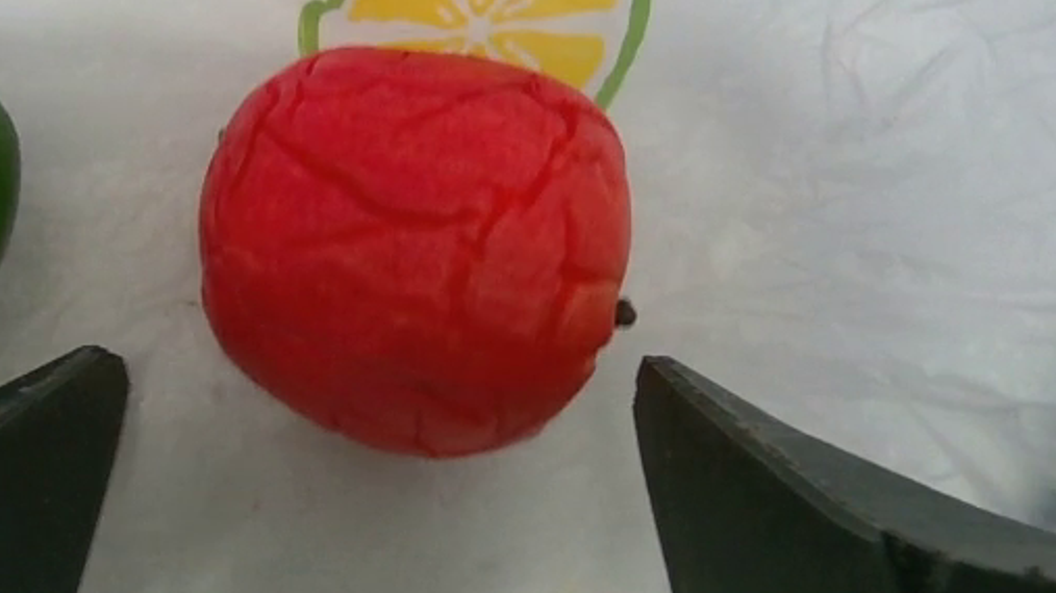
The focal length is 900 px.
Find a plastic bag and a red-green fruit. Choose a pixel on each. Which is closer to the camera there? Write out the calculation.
Plastic bag: at (952, 113), depth ≈ 22.7 cm
Red-green fruit: at (419, 196), depth ≈ 12.2 cm
Depths: 12.2 < 22.7
Closer to the camera: red-green fruit
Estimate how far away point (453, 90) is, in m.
0.130
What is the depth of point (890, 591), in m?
0.070
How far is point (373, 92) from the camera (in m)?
0.130
